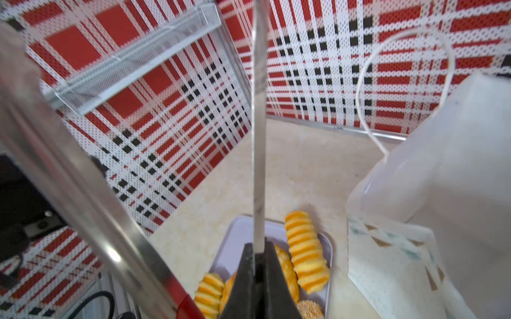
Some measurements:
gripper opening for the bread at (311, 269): 6.1 cm
